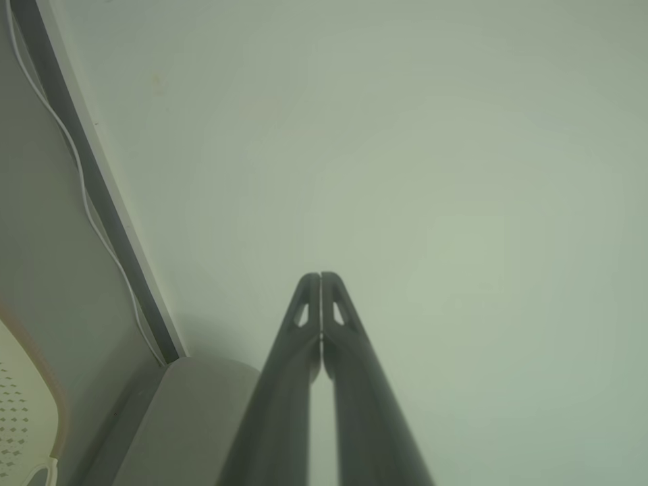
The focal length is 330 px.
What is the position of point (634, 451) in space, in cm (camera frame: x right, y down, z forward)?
(101.8, 68.1, 98.1)

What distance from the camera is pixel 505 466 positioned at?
1093 mm

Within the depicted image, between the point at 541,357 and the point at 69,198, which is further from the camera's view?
the point at 541,357

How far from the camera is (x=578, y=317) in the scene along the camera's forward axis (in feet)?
2.517

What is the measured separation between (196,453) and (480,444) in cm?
92.6

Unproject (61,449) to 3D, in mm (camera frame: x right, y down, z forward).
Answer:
(-328, 257, 387)

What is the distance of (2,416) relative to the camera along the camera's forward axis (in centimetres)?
39.3

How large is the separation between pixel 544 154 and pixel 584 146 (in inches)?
2.81

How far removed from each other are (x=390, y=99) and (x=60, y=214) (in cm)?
64.0

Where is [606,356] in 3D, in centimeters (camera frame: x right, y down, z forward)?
(73.6, 29.5, 81.4)

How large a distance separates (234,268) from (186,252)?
0.115m

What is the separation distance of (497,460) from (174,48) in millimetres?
1460

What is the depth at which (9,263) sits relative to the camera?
19.76 inches

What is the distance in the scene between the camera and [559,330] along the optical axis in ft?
2.590

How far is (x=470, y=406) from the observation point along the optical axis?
95.2 cm

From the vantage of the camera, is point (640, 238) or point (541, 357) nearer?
point (640, 238)

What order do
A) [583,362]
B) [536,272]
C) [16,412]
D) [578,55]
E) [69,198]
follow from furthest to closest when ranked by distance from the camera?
[583,362] > [536,272] > [69,198] > [578,55] > [16,412]

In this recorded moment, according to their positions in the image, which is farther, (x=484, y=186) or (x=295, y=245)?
(x=295, y=245)

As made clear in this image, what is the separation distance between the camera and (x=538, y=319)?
2.563 feet

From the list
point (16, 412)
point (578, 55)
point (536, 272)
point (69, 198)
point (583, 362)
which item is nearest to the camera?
point (16, 412)

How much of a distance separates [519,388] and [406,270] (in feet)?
1.724

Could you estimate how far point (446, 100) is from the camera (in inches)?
22.52

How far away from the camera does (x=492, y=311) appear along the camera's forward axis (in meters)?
0.783
